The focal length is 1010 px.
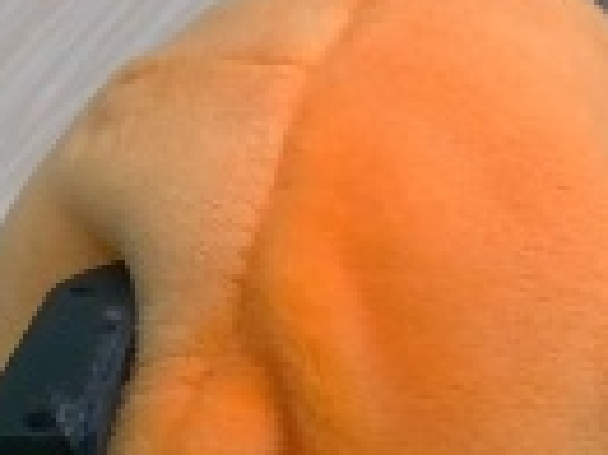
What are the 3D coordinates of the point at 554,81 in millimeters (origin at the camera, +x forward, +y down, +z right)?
(88, -12, 21)

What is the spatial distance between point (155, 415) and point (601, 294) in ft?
0.120

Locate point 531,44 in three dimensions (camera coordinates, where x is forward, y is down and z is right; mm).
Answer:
(90, -16, 20)

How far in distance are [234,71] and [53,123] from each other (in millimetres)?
234

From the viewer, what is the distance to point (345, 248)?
8.1 cm

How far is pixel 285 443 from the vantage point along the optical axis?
7.8 centimetres

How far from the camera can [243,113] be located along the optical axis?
0.087 meters

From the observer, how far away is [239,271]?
8.2cm

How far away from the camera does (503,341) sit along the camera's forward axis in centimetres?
7.9

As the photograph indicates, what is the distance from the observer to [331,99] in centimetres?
8.7

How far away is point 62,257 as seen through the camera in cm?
9.7

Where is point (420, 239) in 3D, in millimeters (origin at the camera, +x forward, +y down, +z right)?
(81, 1, 9)

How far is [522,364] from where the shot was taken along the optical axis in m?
0.078

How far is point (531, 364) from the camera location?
3.09 inches
